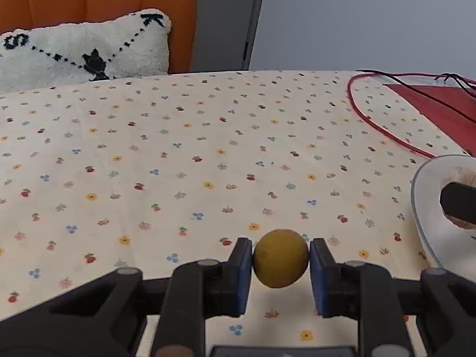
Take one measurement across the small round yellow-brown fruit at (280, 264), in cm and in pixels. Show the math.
Real size ~ 2.5 cm
Edges: (280, 229), (280, 288)
Apparent size = 288 - 229 = 59 px
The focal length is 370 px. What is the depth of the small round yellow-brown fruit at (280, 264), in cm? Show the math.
Distance = focal length * real size / apparent size = 370 * 2.5 / 59 = 15.7 cm
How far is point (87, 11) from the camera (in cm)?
66.8
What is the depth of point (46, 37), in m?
0.542
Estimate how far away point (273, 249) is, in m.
0.146
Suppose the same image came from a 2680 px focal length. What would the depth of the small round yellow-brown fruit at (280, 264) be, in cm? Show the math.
Distance = focal length * real size / apparent size = 2680 * 2.5 / 59 = 113.6 cm
